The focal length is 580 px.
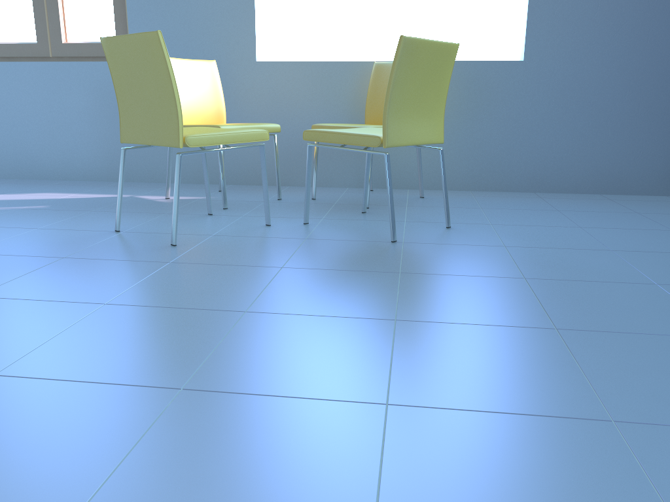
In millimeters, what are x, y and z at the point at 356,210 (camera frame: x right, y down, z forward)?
(101, -186, 2683)

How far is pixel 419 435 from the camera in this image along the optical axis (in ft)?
2.84

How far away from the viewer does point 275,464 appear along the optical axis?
0.79m

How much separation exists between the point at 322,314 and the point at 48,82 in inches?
117

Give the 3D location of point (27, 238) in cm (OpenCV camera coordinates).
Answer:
(-111, -5, 210)

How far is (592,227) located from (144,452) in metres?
2.06

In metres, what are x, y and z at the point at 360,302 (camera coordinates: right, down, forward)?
(0.06, 0.13, 1.44)

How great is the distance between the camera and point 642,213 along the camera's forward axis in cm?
267

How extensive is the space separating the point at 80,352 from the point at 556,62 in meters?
2.85

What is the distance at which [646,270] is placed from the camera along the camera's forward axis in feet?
5.72

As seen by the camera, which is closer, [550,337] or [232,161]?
[550,337]

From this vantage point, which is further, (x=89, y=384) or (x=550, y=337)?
(x=550, y=337)

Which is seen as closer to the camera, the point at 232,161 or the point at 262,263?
the point at 262,263

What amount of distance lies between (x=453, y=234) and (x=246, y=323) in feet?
3.71

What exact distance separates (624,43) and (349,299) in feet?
8.12

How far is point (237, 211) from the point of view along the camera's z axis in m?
2.65

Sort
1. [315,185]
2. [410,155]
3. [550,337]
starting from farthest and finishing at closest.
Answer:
1. [410,155]
2. [315,185]
3. [550,337]

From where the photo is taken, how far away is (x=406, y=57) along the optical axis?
1949 mm

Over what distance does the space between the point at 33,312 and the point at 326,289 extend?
71 cm

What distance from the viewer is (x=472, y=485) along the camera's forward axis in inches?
29.5

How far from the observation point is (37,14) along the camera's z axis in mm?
3469

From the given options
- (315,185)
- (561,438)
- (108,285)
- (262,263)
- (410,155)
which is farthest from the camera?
(410,155)

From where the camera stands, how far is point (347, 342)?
1.20 m
